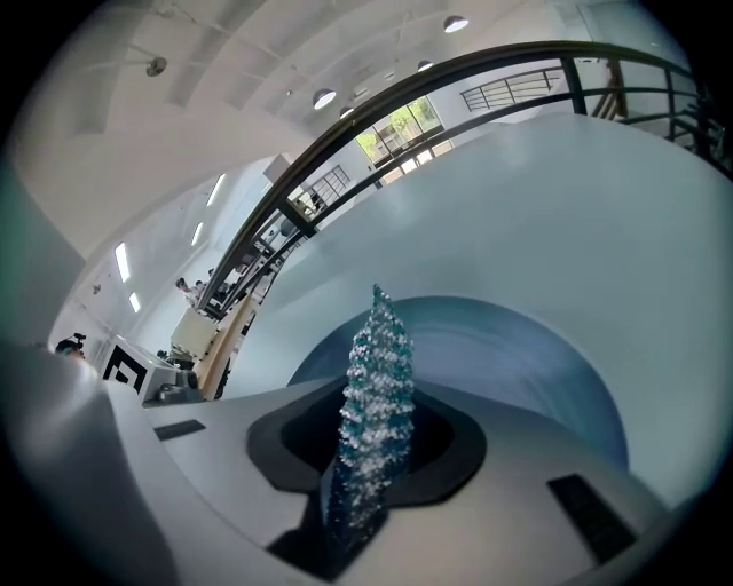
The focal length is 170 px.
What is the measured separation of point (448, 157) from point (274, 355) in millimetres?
666

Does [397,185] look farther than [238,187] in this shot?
No

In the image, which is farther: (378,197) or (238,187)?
(238,187)

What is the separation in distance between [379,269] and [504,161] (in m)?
0.332

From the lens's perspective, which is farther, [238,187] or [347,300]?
[238,187]

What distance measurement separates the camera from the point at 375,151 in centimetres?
468.2

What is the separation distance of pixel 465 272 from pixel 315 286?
296mm

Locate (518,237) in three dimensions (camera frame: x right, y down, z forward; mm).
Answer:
(156, -56, 143)

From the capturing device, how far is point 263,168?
12.357 ft

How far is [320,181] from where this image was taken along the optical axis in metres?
4.658

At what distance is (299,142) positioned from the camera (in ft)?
12.938

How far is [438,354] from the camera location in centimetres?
11.8

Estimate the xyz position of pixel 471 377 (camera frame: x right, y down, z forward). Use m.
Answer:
(0.066, 0.056, 0.095)

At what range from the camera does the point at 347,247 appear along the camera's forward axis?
1.278 ft

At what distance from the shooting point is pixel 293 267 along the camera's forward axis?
22.68 inches

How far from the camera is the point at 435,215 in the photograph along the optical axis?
25.7 cm

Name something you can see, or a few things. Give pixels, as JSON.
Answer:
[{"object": "sparkly teal-and-silver scrubber", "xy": [377, 367]}]

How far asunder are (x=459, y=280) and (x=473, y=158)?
0.375 m
